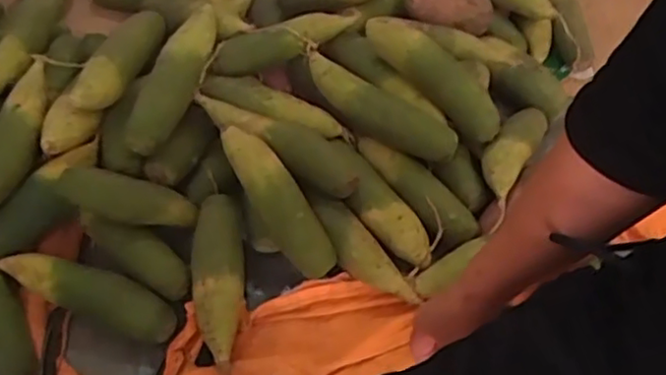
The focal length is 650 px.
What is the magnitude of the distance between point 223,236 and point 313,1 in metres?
0.404

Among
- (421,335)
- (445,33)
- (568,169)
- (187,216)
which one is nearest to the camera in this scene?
(568,169)

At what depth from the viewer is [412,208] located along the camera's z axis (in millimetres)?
808

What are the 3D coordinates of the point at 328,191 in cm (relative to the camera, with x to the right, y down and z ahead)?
(-0.6, 0.5, 80.7)

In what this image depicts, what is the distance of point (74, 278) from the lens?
2.400ft

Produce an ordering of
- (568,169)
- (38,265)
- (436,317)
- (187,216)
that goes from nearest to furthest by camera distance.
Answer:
(568,169), (436,317), (38,265), (187,216)

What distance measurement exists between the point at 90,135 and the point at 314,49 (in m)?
0.312

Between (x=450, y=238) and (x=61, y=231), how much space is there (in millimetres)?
481

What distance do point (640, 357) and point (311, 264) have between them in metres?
0.462

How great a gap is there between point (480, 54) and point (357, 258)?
1.216 feet

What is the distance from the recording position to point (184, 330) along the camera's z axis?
0.747m

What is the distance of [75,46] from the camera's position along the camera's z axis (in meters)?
0.956

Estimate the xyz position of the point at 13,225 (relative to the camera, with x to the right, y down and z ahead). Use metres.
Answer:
(-0.368, 0.044, 0.749)

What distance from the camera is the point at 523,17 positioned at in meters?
1.049

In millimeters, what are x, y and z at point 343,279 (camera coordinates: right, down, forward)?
(13, 111, 789)

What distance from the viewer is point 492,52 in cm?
95.9

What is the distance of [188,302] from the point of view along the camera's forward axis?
0.759 m

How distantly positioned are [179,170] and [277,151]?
127 millimetres

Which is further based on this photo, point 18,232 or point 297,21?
point 297,21

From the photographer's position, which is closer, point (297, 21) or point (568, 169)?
point (568, 169)

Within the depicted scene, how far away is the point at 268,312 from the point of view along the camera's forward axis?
2.536 feet

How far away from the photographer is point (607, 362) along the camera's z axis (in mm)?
352
